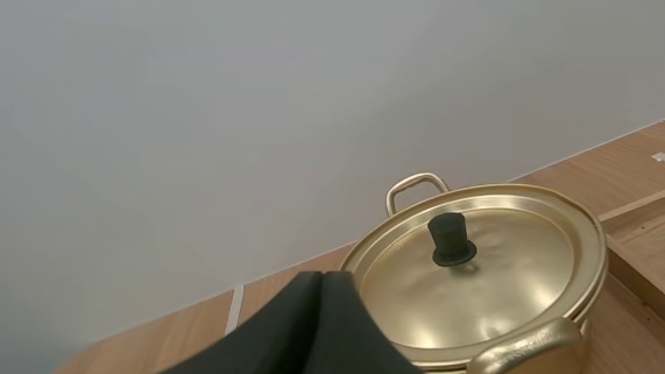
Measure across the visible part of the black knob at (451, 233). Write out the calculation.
True size ≈ 3.3 cm
Endpoints: (448, 212), (456, 266)
Size in pixels = √((456 − 448)² + (266 − 212)²) = 55 px
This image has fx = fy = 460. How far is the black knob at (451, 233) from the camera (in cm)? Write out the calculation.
Depth = focal length × true size ÷ size in pixels = 460 × 3.3 ÷ 55 = 27.6 cm
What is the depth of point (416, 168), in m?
0.479
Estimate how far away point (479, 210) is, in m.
0.333
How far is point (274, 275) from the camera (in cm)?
49.9
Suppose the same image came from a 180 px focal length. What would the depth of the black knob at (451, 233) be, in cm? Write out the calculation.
Depth = focal length × true size ÷ size in pixels = 180 × 3.3 ÷ 55 = 10.8 cm
